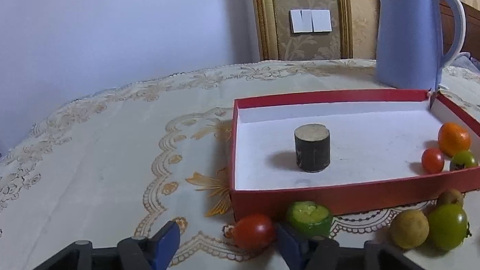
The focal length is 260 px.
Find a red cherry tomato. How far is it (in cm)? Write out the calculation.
Pixel: (254, 231)
Opposite edges: (249, 215), (257, 249)
Apparent size = sqrt((257 - 249)**2 + (249 - 215)**2) = 35 px
Actual size ~ 2.4 cm
Depth = focal length * actual size / apparent size = 260 * 2.4 / 35 = 17.8 cm
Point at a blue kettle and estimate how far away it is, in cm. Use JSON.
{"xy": [411, 59], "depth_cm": 36.5}
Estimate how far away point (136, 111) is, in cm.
44.9
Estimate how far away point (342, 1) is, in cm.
78.7
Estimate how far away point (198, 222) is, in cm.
19.9
